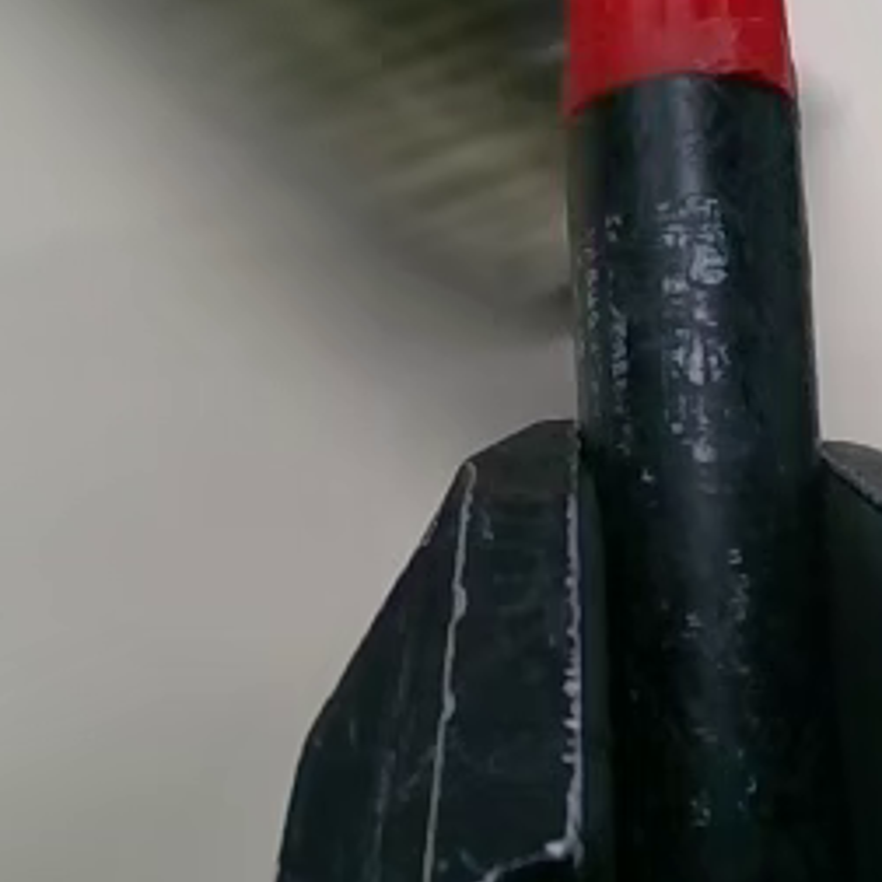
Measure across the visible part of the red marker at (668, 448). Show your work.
Physical span ≈ 1.5 cm
Edges: (586, 455), (816, 437)
Span in pixels = √((816 - 586)² + (455 - 437)²) = 231 px
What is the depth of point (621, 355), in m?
0.09
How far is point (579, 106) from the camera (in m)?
0.10
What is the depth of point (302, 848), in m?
0.06
